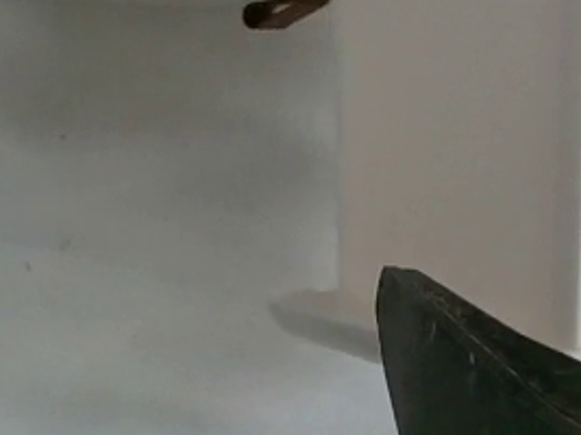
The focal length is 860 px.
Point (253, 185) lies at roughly 439 millimetres from the camera.
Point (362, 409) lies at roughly 525 millimetres from the camera.
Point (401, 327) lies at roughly 139 millimetres from the camera.
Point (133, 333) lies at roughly 385 millimetres from the camera.
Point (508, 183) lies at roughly 191 millimetres from the camera.
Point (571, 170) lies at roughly 182 millimetres from the camera.
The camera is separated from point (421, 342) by 128 millimetres.
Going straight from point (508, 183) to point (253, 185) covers 257 millimetres.
